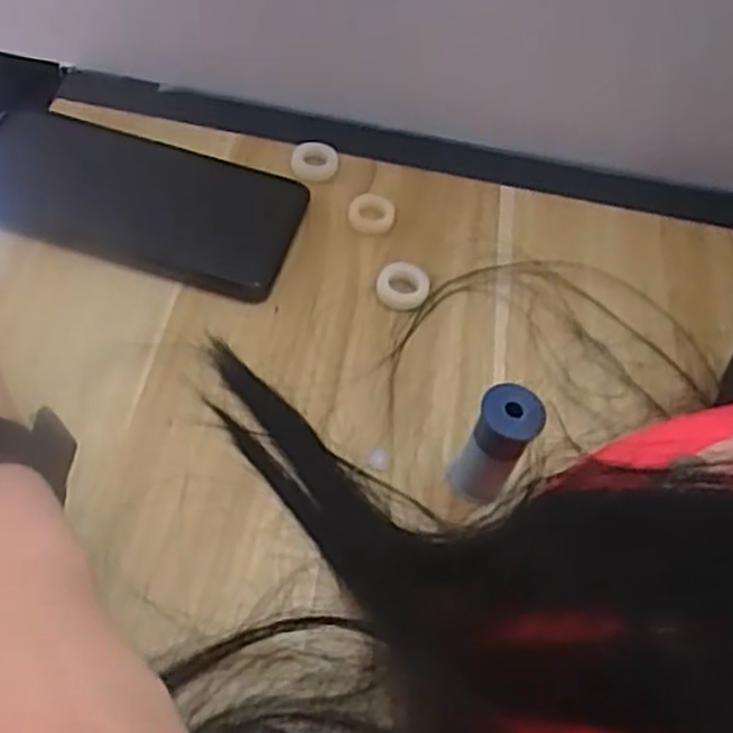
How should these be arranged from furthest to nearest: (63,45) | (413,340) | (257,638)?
(63,45)
(413,340)
(257,638)

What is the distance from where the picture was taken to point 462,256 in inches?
16.03

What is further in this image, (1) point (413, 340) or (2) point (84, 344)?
(1) point (413, 340)

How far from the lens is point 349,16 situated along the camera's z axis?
357 mm

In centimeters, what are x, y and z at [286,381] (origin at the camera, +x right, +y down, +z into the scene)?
(-3.4, 0.6, 35.2)

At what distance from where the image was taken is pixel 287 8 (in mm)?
354

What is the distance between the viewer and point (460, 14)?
1.172 feet

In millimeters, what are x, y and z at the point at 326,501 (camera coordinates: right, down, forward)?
(-15, 49, 318)

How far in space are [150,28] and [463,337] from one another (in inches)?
8.49

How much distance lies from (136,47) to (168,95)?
44 mm

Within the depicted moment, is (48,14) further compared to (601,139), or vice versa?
(601,139)

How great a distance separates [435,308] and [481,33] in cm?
12.8

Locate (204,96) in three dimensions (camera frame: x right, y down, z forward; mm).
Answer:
(-90, -150, 453)

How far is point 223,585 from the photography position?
0.977 feet

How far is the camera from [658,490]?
0.228 meters

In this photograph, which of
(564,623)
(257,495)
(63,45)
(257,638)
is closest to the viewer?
(564,623)

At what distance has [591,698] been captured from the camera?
22.1 cm

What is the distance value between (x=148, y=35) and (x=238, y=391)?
0.196 m

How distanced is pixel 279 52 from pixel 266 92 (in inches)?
1.85

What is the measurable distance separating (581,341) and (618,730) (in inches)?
7.88

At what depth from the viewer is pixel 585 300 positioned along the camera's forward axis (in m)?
0.406

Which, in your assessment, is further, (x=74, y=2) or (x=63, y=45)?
(x=63, y=45)

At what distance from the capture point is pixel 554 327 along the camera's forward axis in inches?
15.42
